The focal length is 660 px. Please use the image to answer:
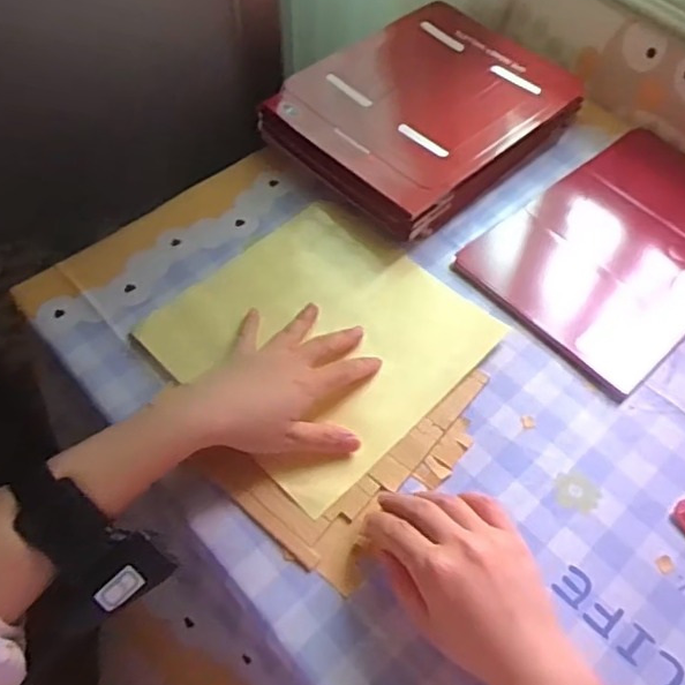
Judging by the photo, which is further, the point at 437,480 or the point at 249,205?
the point at 249,205

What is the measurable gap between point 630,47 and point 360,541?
0.530 meters

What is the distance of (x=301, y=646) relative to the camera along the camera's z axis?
401 millimetres

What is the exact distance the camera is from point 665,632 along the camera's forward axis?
408mm

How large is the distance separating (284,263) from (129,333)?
138 millimetres

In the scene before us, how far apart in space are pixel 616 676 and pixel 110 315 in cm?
43.6

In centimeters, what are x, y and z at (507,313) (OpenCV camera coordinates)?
(13.5, -2.4, 53.3)

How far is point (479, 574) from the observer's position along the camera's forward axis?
35.9 cm

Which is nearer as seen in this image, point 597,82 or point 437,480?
point 437,480

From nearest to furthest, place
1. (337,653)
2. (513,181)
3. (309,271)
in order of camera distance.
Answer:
(337,653) → (309,271) → (513,181)

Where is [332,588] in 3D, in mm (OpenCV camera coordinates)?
(-6, 156, 419)

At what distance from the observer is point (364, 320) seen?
0.529 m

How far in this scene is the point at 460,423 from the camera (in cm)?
48.2

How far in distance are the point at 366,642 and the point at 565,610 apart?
0.128m

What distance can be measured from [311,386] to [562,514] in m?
0.192

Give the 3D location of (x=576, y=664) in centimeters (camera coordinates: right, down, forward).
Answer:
(12.3, 17.0, 34.6)

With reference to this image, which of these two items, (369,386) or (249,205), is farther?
(249,205)

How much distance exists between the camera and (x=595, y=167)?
63.5cm

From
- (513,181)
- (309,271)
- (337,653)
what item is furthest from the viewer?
(513,181)

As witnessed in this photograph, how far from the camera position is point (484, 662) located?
34.3cm

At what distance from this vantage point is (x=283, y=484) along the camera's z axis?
450 millimetres

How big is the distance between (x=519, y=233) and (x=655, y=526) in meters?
0.269

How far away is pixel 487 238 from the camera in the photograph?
583mm
